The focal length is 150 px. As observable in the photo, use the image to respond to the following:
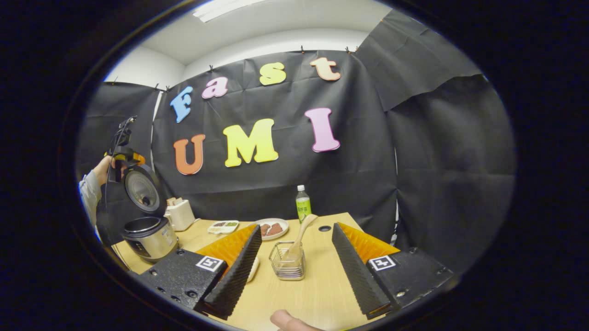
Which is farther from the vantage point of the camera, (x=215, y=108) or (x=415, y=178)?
(x=215, y=108)

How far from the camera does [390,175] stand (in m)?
0.80

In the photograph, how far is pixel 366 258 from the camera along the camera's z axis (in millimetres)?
75

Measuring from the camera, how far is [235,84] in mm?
889

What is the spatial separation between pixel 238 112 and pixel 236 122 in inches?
3.30

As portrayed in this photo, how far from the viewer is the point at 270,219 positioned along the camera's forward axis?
2.310 ft

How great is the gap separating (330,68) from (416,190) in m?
1.09

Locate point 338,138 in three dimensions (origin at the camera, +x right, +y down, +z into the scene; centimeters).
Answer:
(26.6, -20.6, 83.8)

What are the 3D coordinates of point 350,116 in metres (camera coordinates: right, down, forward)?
(0.356, -0.371, 0.830)

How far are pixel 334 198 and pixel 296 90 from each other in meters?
0.84

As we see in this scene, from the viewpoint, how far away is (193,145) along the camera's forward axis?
35.11 inches

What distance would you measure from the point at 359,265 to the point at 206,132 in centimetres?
112.4

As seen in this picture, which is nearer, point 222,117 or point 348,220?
point 348,220

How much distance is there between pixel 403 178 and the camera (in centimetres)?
72.7

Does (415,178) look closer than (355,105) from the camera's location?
Yes

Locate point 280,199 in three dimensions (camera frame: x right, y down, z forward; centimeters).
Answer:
(-8.5, 20.6, 87.8)

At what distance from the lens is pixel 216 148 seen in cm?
89.9

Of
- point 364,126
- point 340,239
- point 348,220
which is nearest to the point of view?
point 340,239

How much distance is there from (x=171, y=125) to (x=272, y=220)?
1178mm

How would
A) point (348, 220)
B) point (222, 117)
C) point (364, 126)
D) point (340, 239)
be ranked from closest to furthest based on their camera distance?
point (340, 239) → point (348, 220) → point (364, 126) → point (222, 117)

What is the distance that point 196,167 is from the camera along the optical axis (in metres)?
0.89

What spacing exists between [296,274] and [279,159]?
712 millimetres

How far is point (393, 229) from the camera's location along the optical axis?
82.1 centimetres
